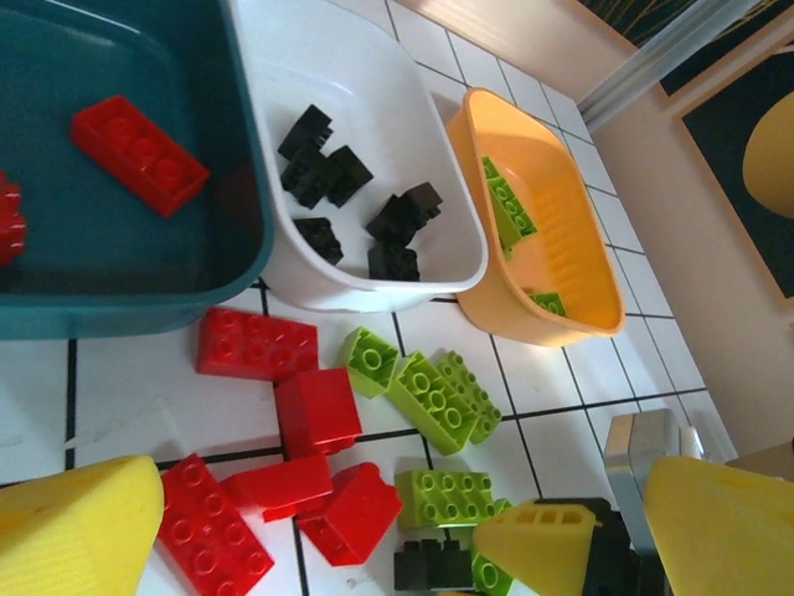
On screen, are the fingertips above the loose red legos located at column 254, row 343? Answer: no
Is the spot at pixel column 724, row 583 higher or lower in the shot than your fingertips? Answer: lower
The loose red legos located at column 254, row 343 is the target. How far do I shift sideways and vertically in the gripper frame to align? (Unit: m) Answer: left 0.077 meters, down 0.064 meters
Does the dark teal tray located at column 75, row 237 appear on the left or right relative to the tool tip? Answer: left
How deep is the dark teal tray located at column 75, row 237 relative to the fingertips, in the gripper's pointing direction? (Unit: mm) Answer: about 167 millimeters
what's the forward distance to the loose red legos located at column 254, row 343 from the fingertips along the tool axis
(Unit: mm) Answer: about 155 millimeters
